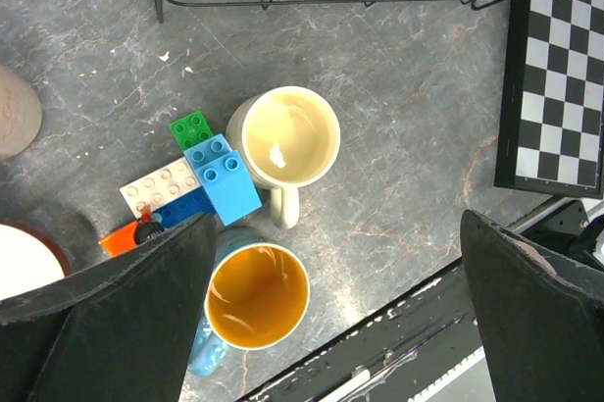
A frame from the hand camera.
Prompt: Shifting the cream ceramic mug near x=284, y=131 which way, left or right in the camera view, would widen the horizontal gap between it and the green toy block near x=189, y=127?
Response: right

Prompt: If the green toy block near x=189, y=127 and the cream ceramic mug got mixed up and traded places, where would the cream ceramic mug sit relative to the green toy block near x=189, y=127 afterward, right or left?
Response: left

